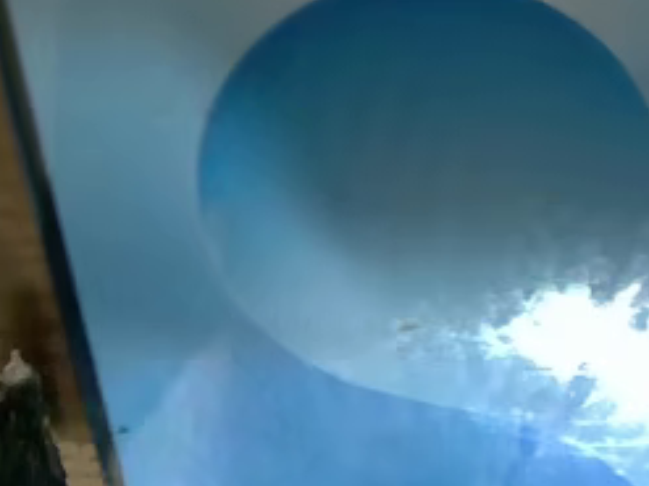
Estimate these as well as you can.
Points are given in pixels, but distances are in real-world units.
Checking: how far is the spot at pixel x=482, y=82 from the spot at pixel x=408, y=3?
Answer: approx 0.3in
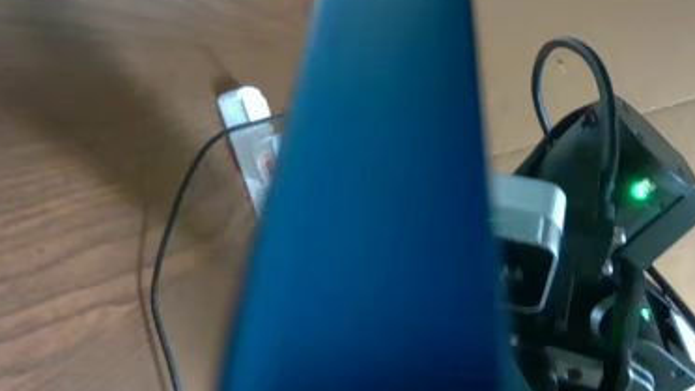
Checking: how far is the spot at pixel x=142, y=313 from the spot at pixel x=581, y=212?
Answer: approx 13.4in
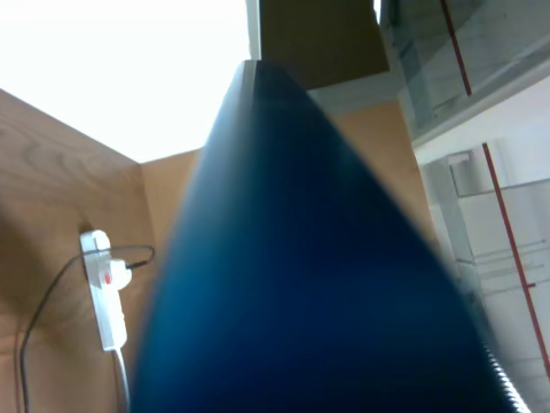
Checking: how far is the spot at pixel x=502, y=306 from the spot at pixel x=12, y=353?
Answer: approx 142.1in
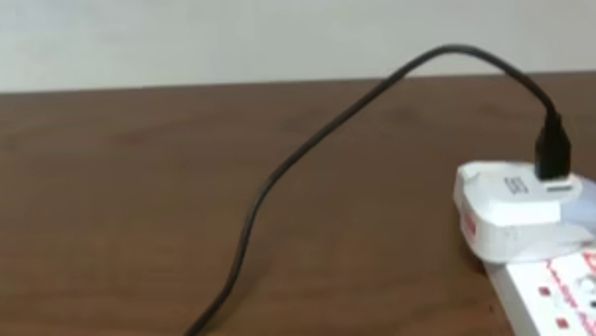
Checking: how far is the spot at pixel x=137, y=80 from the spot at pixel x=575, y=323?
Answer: approx 17.9in
